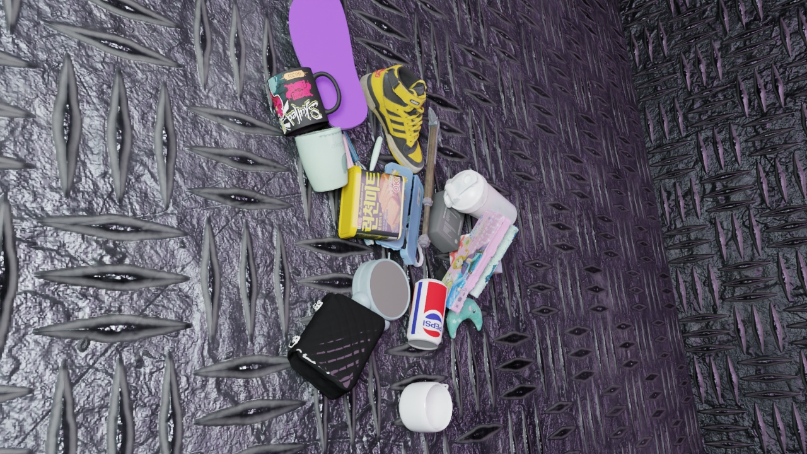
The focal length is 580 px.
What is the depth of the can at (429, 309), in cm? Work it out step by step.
Edge pixels: (431, 278), (422, 349)
Real span across the view ≈ 14.7 cm
Span in the image = sqrt((431 - 422)^2 + (349 - 278)^2) = 72 px
Distance = focal length * real span / span in the image = 580 * 14.7 / 72 = 118.4 cm
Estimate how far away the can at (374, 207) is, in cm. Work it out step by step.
Edge pixels: (358, 166), (358, 238)
Real span across the view ≈ 13.5 cm
Span in the image = 238 - 166 = 72 px
Distance = focal length * real span / span in the image = 580 * 13.5 / 72 = 108.8 cm
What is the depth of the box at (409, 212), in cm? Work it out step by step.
Edge pixels: (412, 172), (404, 264)
Real span across the view ≈ 19.0 cm
Span in the image = sqrt((412 - 404)^2 + (264 - 172)^2) = 92 px
Distance = focal length * real span / span in the image = 580 * 19.0 / 92 = 119.8 cm
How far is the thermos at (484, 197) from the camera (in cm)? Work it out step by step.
Edge pixels: (444, 186), (516, 210)
Real span across the view ≈ 17.5 cm
Span in the image = sqrt((516 - 444)^2 + (210 - 186)^2) = 76 px
Distance = focal length * real span / span in the image = 580 * 17.5 / 76 = 133.6 cm
